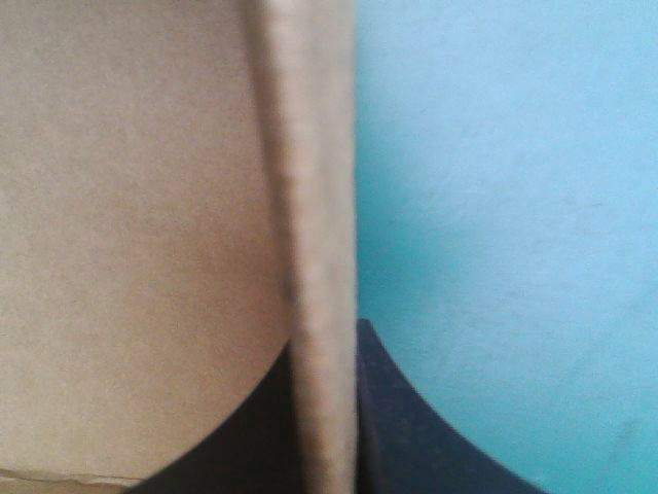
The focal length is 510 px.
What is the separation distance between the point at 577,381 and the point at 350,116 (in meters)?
0.129

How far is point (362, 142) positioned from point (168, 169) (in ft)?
0.225

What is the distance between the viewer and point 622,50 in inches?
6.60

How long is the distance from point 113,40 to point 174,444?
0.487ft

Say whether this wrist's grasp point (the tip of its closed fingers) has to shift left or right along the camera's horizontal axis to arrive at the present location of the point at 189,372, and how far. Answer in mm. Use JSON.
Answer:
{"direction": "left", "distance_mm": 53}

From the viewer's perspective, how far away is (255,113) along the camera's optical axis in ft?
0.563

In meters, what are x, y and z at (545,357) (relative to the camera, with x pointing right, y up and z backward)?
(0.081, -0.050, -0.190)

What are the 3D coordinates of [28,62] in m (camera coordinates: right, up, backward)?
(-0.101, 0.054, -0.173)

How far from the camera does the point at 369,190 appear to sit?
0.599 ft

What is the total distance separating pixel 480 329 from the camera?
0.623 feet

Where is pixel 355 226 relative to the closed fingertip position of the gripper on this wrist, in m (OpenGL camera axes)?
(0.009, 0.031, -0.063)

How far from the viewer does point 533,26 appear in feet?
0.551

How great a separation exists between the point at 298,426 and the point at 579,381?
0.154 meters

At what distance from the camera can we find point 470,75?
0.566ft

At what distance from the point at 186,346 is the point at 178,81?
9.5 cm

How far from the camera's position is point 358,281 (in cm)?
18.9

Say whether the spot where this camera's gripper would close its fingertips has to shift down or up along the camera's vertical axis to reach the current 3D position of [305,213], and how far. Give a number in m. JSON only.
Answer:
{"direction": "up", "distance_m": 0.036}

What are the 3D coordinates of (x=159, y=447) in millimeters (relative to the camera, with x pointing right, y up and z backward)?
(-65, -86, -198)

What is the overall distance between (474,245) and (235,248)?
0.086 meters

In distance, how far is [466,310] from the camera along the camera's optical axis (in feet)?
0.619

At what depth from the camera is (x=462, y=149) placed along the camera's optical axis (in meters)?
0.178

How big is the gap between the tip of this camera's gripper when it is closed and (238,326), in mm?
74
